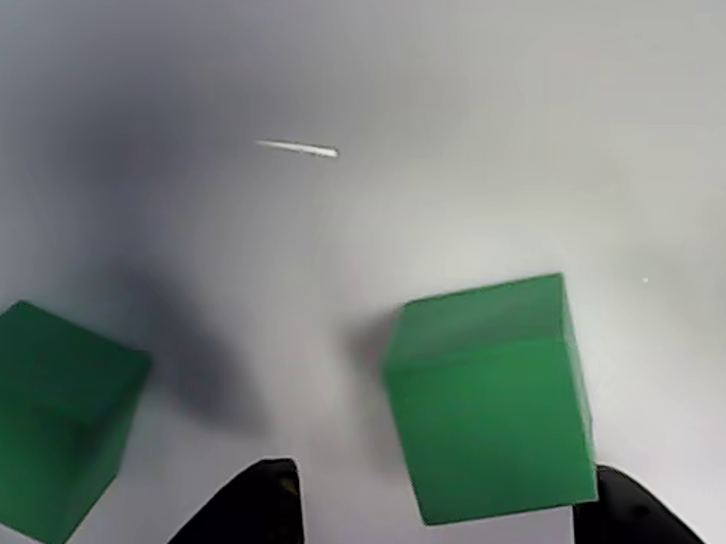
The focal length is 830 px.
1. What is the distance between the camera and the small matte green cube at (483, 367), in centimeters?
8.2 cm.
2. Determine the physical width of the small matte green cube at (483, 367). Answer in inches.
0.8 in.
